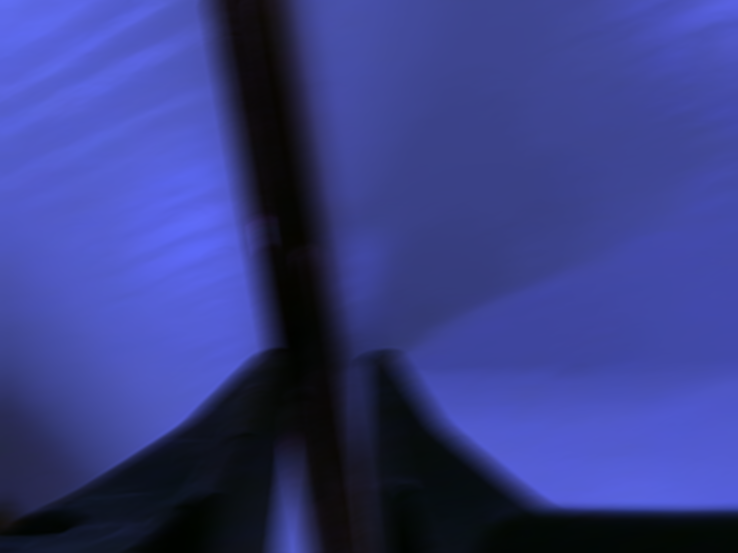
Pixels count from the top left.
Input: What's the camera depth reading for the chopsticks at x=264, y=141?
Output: approximately 123 millimeters
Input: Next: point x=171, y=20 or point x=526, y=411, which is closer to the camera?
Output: point x=171, y=20
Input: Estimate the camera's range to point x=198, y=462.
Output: approximately 91 millimeters
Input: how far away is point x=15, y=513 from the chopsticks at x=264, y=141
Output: approximately 115 millimeters
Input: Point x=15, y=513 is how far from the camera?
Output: approximately 186 millimeters
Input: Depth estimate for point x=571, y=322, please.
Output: approximately 146 millimeters
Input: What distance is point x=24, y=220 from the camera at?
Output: approximately 135 millimeters
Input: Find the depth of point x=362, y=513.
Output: approximately 177 millimeters
